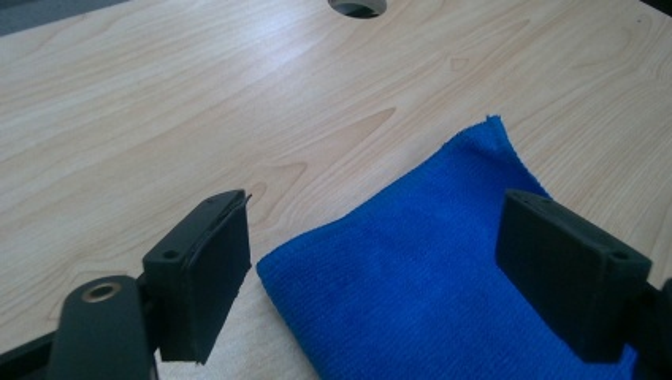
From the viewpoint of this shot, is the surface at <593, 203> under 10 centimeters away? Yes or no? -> No.
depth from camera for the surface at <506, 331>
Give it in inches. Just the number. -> 5.8
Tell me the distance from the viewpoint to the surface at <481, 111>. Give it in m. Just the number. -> 0.228
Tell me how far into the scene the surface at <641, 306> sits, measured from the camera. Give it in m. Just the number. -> 0.063
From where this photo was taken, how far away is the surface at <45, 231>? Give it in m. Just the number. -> 0.154
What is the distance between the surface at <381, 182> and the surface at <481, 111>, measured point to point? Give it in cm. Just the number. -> 9.5
